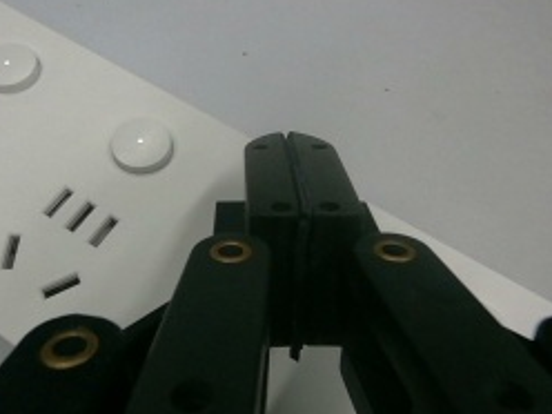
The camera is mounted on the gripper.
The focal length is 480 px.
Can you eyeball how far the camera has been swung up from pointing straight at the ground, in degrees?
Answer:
approx. 27°
